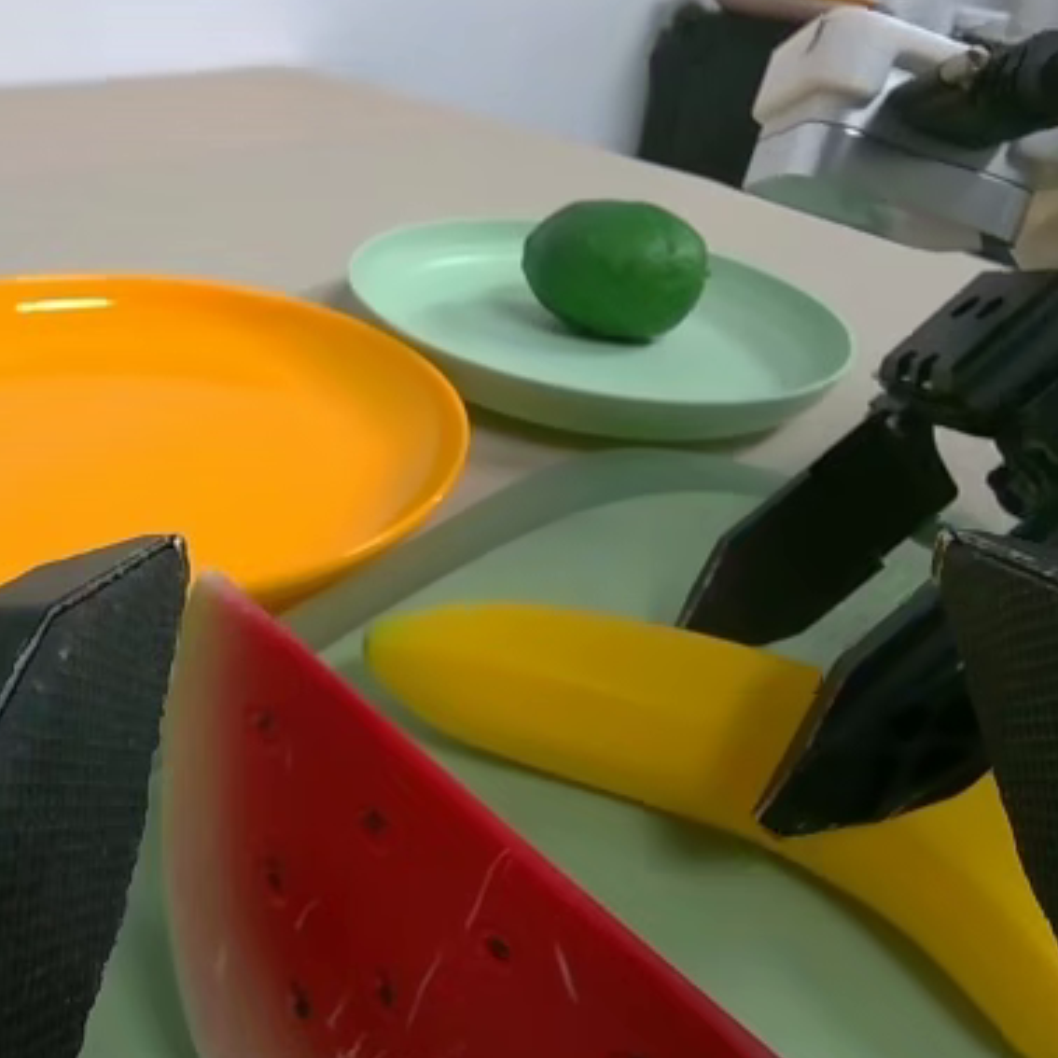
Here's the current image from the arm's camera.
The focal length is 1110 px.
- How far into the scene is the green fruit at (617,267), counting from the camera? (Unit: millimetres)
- Approximately 406 millimetres
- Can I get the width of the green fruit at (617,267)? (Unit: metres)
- Approximately 0.069 metres
